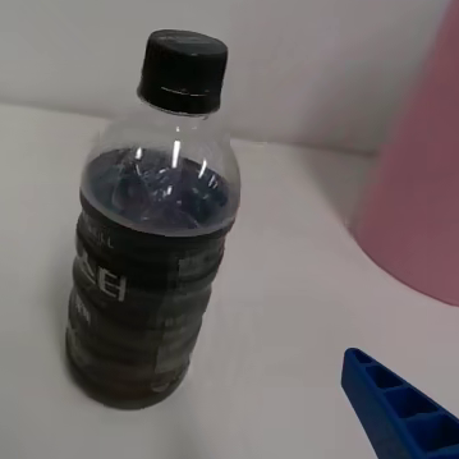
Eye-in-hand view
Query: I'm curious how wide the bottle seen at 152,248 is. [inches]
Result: Probably around 2.5 in.
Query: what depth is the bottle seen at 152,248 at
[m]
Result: The bottle seen at 152,248 sits about 0.199 m away.
